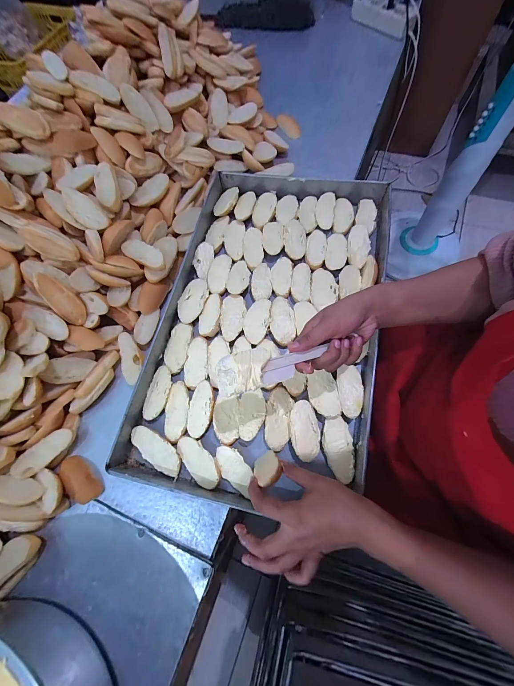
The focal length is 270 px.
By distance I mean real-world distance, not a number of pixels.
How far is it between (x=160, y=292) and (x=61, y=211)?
0.22m

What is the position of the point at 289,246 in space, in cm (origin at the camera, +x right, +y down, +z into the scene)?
(6.3, -19.0, 52.4)

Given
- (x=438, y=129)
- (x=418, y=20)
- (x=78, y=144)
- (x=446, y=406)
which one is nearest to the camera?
(x=446, y=406)

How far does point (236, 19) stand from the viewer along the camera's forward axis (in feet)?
3.35

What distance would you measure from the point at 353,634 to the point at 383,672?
6.5 centimetres

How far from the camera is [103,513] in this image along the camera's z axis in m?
0.41

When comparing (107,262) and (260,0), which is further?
(260,0)

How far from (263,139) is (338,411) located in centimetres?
68.4

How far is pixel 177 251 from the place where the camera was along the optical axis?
0.54 metres

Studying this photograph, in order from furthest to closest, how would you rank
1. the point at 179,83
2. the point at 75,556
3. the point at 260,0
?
the point at 260,0, the point at 179,83, the point at 75,556

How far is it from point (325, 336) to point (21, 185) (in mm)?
610

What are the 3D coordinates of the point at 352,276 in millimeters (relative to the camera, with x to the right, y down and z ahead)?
(177, -124, 493)

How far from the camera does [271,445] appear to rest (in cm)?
41.0

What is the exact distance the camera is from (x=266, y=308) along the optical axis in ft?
1.59

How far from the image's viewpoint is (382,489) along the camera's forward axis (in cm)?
40.1

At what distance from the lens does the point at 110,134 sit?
1.852 feet

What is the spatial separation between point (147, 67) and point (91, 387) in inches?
30.37

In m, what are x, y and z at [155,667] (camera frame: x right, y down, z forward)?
(-0.130, 0.414, 0.341)

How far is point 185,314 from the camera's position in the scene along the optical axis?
0.50 metres

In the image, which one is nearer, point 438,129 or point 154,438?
point 154,438

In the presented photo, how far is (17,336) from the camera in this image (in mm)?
448

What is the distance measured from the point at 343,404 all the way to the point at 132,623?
418mm
